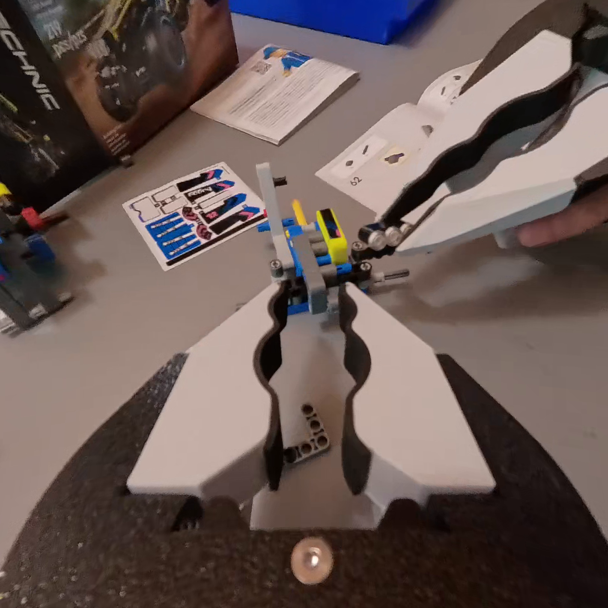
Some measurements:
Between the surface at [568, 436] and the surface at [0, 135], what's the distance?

353mm

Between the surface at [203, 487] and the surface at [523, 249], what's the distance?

240mm

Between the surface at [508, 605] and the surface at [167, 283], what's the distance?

217mm

